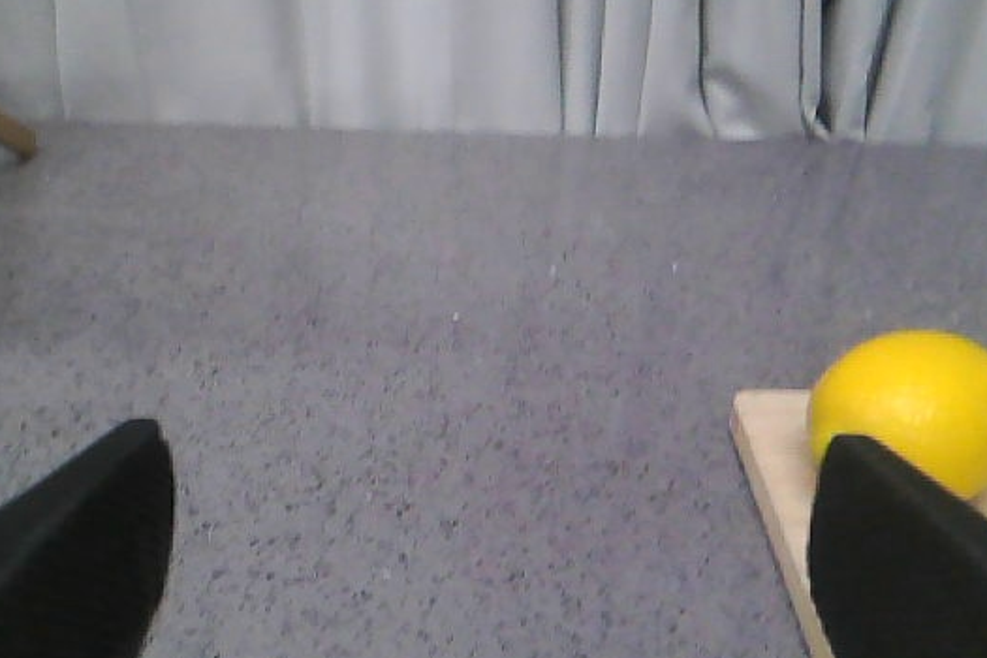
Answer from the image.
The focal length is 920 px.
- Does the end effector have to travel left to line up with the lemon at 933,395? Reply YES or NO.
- NO
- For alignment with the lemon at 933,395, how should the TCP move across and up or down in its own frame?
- 15.5 cm right and 9.9 cm down
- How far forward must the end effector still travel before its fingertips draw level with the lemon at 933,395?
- 18.9 cm
